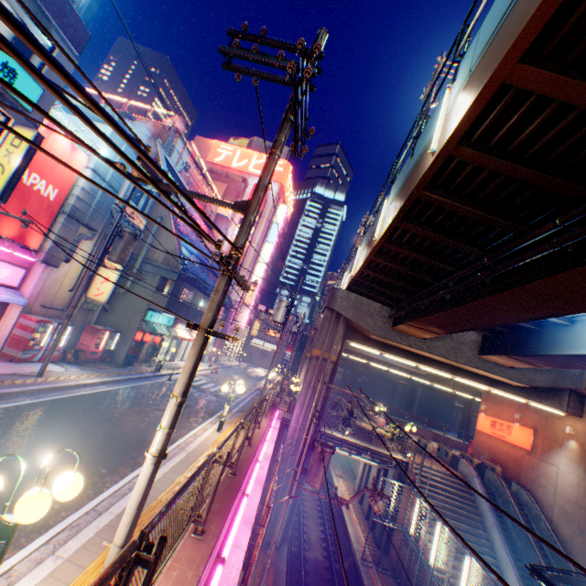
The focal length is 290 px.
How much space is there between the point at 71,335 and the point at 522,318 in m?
21.7

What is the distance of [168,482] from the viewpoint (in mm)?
7867

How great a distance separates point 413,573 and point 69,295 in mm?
24160

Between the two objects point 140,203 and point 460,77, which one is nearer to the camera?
point 460,77

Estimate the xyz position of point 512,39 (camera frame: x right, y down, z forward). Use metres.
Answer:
(3.17, -3.66, 4.23)

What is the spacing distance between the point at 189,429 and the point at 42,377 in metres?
6.55

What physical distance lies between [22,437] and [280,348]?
58341 millimetres

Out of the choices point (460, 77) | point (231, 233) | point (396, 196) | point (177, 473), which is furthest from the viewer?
point (231, 233)

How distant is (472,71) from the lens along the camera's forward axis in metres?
5.71

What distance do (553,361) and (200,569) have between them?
16.5 m

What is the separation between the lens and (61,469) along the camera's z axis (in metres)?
7.25

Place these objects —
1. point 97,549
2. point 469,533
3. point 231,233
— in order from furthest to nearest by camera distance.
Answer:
point 231,233 > point 469,533 > point 97,549

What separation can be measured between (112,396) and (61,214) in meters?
8.81

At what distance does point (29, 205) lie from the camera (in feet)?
39.9

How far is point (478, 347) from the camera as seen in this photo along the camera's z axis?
59.3 feet

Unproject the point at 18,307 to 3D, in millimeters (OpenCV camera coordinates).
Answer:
(-12679, 656, 13547)

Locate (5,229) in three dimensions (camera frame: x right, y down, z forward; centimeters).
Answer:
(-1134, -251, 1157)

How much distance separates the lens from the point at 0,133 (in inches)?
363

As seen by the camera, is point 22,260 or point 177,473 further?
point 22,260

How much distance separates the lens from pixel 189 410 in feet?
51.0

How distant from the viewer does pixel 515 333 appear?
15281 mm

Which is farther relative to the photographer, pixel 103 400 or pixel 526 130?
pixel 103 400

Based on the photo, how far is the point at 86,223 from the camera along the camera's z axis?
14.9 m
